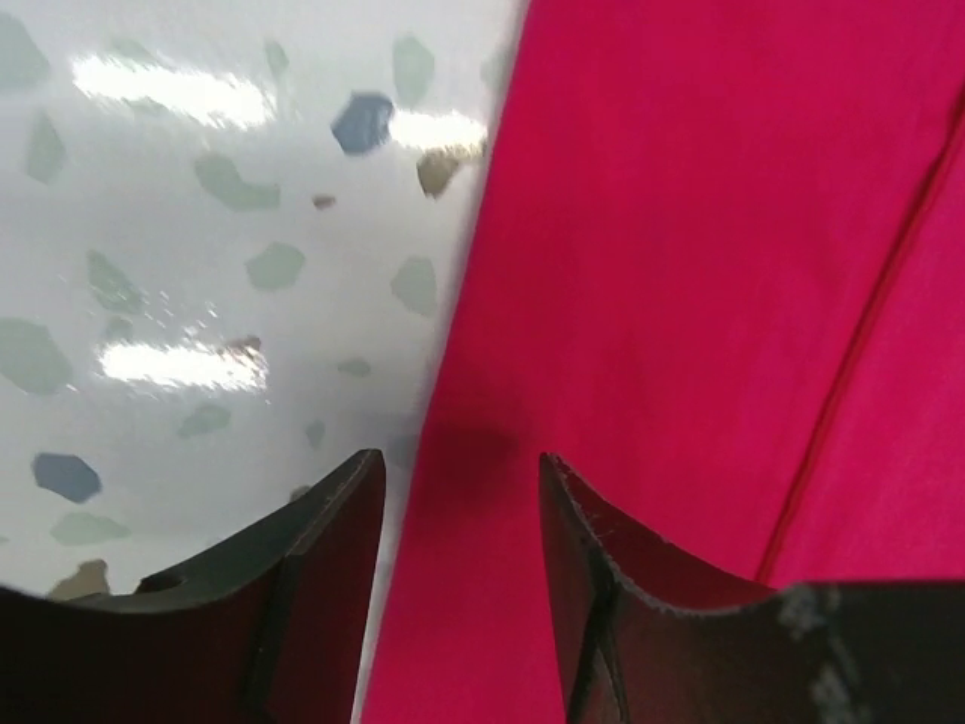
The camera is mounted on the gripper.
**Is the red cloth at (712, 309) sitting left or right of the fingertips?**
From the hand's current position, the red cloth at (712, 309) is to the right.

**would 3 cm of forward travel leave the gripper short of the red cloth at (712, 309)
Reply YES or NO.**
YES.

